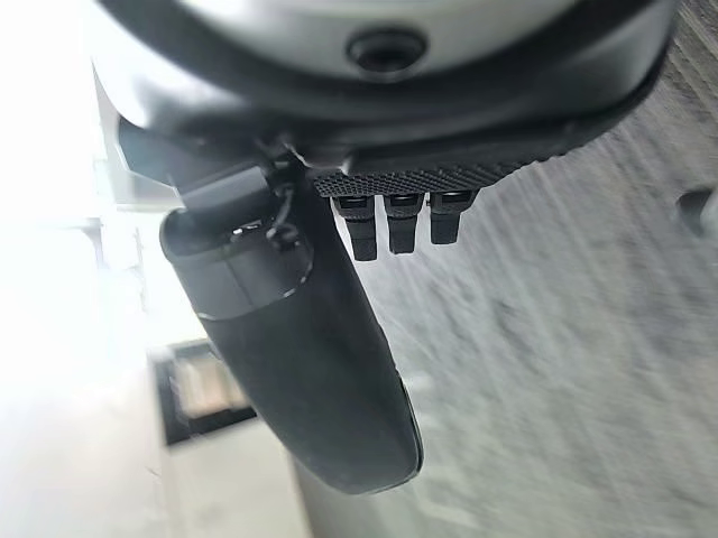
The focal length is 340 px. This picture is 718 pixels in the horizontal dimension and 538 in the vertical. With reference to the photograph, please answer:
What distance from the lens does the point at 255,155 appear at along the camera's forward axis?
0.06 m

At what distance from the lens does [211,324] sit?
64 millimetres

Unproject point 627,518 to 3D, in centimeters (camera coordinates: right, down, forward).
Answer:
(43.1, 37.8, 53.6)

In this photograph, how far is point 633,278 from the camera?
49.9cm

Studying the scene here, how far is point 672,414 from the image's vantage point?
0.49 metres

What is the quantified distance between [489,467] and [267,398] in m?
0.76

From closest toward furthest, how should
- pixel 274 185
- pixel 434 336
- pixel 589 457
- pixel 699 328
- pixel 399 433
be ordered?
pixel 274 185
pixel 399 433
pixel 699 328
pixel 589 457
pixel 434 336

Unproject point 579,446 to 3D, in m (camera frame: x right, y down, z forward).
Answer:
(0.373, 0.278, 0.572)

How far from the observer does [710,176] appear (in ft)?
1.41

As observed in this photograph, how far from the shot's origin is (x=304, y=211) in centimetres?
6.2

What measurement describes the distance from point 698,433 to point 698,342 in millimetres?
131

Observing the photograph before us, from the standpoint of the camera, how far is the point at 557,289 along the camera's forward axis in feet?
1.87

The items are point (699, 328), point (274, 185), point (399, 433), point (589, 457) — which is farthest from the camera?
point (589, 457)

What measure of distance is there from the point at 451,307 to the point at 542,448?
0.30 metres

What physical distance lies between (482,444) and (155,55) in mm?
791

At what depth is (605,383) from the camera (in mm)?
539

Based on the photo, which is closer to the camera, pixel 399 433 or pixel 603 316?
pixel 399 433

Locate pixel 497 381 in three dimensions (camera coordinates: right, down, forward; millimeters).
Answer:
(269, 192, 654)

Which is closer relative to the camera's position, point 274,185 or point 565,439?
point 274,185

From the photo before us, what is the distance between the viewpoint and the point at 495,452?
0.67m

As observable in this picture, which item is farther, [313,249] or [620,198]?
[620,198]

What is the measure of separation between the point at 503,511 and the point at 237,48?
0.85 metres

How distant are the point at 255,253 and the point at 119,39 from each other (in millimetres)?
33
